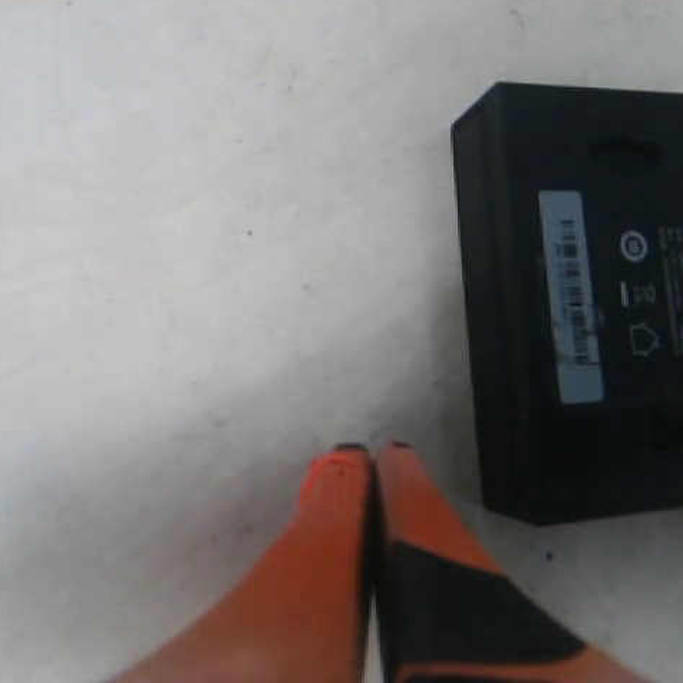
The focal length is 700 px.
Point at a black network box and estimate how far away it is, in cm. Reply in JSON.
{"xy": [619, 403], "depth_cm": 13.1}
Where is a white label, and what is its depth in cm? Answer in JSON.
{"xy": [580, 380], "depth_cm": 12.9}
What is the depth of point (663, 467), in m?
0.132
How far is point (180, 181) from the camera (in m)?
0.138
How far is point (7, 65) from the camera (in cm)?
13.2
